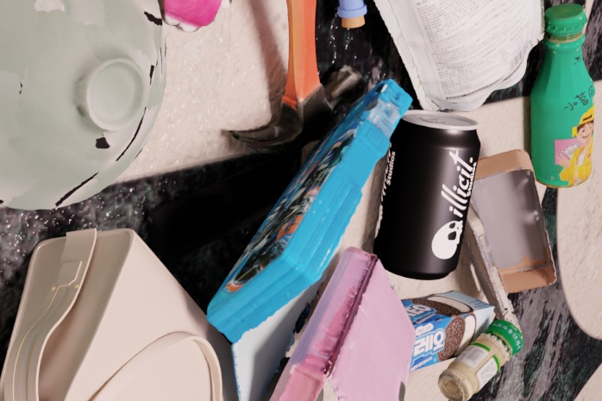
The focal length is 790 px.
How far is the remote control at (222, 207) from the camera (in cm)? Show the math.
Edges: (146, 241), (296, 169)
Physical size parallel to the image plane ≈ 12.7 cm
Apparent size = √((296 − 146)² + (241 − 169)²) = 166 px
Distance from the camera = focal length × physical size ÷ apparent size = 790 × 12.7 ÷ 166 = 60.4 cm
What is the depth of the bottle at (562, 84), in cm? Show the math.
Edges: (566, 3), (561, 187)
Physical size parallel to the image plane ≈ 20.8 cm
Apparent size = √((566 − 561)² + (187 − 3)²) = 184 px
Distance from the camera = focal length × physical size ÷ apparent size = 790 × 20.8 ÷ 184 = 89.3 cm
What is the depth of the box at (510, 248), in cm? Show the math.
Edges: (482, 157), (518, 326)
Physical size parallel to the image plane ≈ 19.2 cm
Apparent size = √((518 − 482)² + (326 − 157)²) = 173 px
Distance from the camera = focal length × physical size ÷ apparent size = 790 × 19.2 ÷ 173 = 87.7 cm
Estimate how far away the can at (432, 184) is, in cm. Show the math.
Edges: (442, 112), (408, 277)
Physical size parallel to the image plane ≈ 15.7 cm
Apparent size = √((442 − 408)² + (277 − 112)²) = 168 px
Distance from the camera = focal length × physical size ÷ apparent size = 790 × 15.7 ÷ 168 = 73.8 cm
